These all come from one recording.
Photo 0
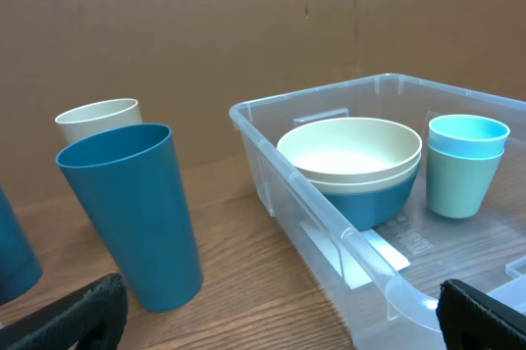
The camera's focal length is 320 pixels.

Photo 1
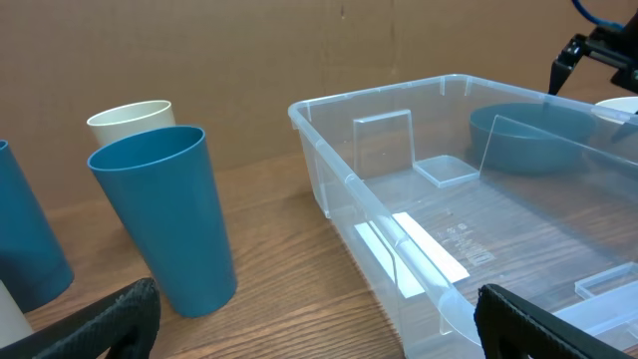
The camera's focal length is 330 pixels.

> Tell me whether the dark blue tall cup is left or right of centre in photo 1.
Left.
